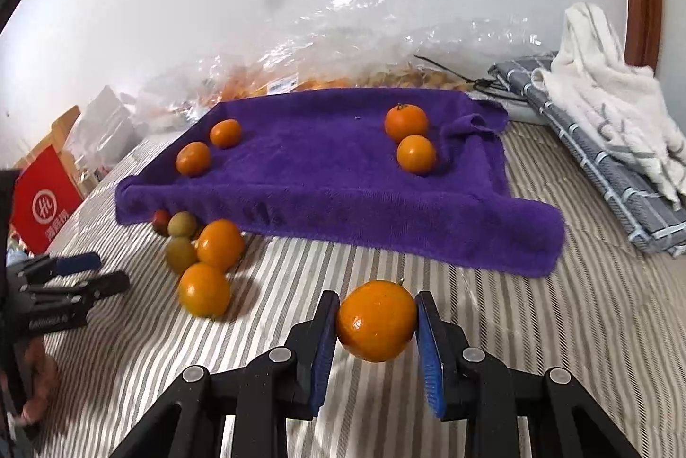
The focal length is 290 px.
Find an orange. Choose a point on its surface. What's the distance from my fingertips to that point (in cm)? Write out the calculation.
Where the fingertips would meet: pixel (379, 306), depth ~ 12.9 cm
Orange: pixel (377, 320), depth ~ 10.0 cm
Ahead = object depth - fingertip depth = 10.0 - 12.9 = -2.9 cm
Right of the fingertips ~ -0.1 cm
Down from the fingertips ~ -0.3 cm
Total distance = sqrt(ahead**2 + right**2 + down**2) = sqrt((-2.9)**2 + (-0.1)**2 + (-0.3)**2) = 2.9 cm
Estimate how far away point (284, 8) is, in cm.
38.4
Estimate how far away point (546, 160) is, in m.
0.26
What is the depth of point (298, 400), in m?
0.06
